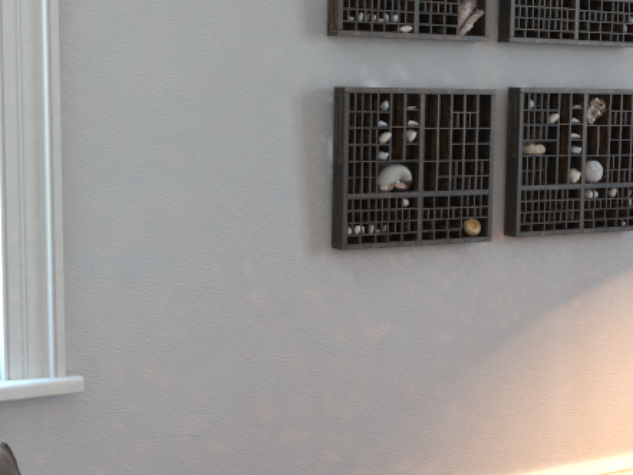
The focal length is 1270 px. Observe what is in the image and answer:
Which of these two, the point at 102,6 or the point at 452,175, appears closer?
the point at 102,6

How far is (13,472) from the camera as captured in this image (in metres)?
2.25

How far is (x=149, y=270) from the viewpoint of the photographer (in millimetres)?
3058

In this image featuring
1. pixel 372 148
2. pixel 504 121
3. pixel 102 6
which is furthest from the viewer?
pixel 504 121

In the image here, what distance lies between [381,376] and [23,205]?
105 cm

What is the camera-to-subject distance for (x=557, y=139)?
11.5ft

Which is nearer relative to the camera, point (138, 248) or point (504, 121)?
point (138, 248)

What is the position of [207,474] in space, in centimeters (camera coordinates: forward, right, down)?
(316, -27, 58)

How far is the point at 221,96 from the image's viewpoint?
3.11 meters

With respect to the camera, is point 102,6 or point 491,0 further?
point 491,0

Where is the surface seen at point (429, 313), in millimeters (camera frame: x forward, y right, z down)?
(3439, 308, 206)

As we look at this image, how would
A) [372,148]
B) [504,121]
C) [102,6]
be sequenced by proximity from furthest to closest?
[504,121]
[372,148]
[102,6]

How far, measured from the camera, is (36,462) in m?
2.96

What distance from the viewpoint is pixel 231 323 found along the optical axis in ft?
10.4

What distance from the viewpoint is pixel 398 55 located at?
334cm

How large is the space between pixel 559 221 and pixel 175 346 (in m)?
1.16

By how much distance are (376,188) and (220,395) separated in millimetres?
651

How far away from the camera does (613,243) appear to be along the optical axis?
373cm

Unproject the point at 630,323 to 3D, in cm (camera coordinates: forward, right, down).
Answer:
(378, 94, 26)

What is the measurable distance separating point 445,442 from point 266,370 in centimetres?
60

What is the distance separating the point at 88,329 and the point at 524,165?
127 cm

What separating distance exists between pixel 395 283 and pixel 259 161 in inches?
20.3

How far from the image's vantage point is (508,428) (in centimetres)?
359
